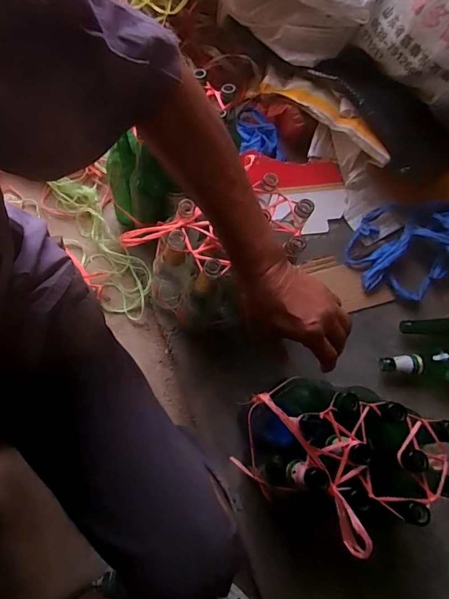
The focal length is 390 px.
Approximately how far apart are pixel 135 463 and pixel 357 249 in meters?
0.73

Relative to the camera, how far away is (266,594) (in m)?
0.70

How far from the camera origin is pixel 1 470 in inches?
27.32

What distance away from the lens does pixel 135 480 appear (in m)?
0.30

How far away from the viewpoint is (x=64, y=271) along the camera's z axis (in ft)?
1.35

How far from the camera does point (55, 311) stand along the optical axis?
366mm

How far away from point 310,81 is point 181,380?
70.1 centimetres

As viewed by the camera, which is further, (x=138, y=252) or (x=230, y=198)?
(x=138, y=252)

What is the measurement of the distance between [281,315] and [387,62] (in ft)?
2.20

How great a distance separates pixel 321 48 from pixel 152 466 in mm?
894

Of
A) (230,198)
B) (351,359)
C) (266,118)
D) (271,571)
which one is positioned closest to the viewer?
(230,198)

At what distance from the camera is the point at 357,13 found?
79.0 centimetres

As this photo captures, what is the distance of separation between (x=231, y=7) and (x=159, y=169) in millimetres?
438

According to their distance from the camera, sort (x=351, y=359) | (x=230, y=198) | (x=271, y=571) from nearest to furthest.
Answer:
(x=230, y=198), (x=271, y=571), (x=351, y=359)

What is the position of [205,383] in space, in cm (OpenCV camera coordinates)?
(-4.9, 16.1, 77.3)

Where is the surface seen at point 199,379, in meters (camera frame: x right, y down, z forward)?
(-0.060, 0.155, 0.777)

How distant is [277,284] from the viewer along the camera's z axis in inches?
16.68

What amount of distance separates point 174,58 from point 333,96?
0.68 metres

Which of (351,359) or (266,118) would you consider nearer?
(351,359)

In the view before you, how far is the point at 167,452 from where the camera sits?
1.071ft

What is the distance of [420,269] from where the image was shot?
89.6cm

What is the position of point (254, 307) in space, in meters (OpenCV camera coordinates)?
(0.026, 0.008, 0.438)

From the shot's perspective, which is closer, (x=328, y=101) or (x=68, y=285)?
(x=68, y=285)
